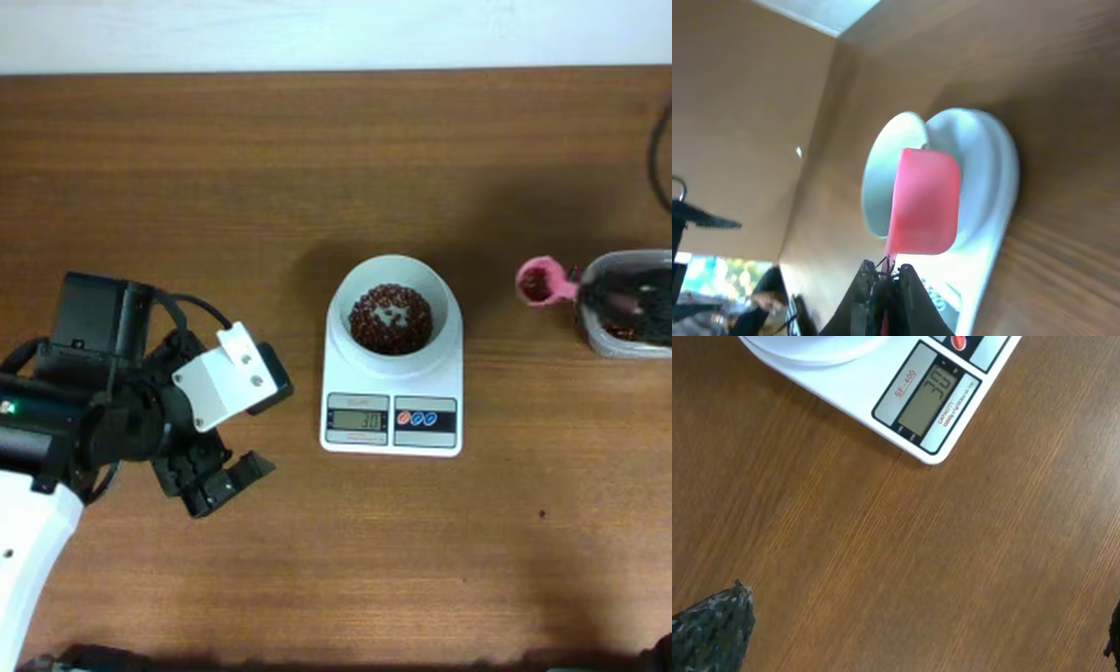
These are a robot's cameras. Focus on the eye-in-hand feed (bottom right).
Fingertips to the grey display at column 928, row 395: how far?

20.8 centimeters

